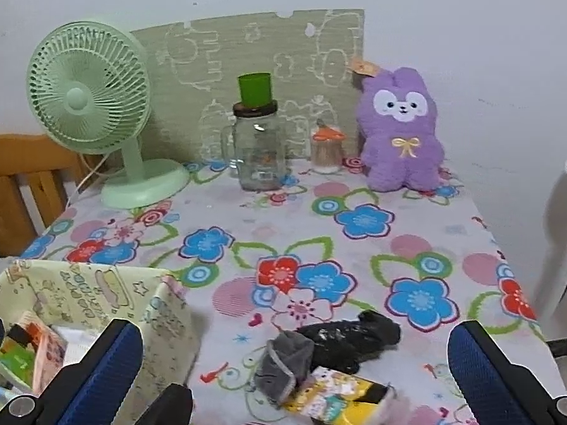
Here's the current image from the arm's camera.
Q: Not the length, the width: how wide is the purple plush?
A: ~0.13 metres
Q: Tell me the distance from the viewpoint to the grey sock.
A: ~0.27 metres
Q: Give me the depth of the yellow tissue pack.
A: ~0.26 metres
